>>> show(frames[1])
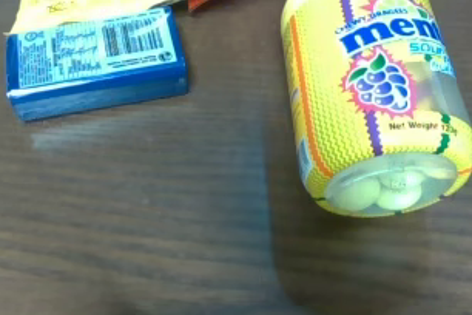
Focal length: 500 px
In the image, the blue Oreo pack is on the left.
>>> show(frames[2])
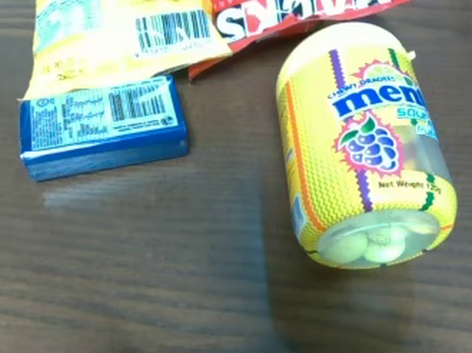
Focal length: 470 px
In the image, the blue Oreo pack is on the left.
